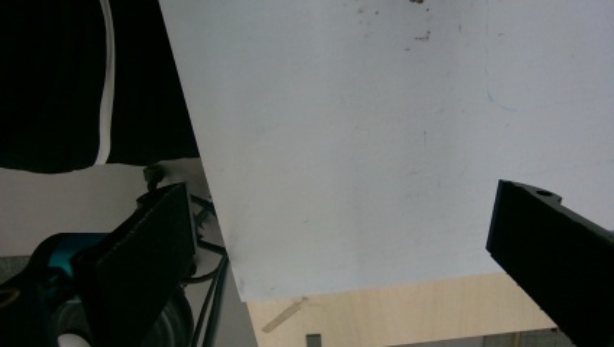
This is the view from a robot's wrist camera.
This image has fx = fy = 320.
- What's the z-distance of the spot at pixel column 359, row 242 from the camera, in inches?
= 14.7
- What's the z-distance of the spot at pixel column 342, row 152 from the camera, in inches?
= 13.2
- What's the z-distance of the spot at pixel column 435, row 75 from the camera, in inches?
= 12.1
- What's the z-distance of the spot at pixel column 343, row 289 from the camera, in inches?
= 15.6
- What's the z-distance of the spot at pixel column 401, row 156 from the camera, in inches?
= 13.3
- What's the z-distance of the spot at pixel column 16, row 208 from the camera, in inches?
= 45.1
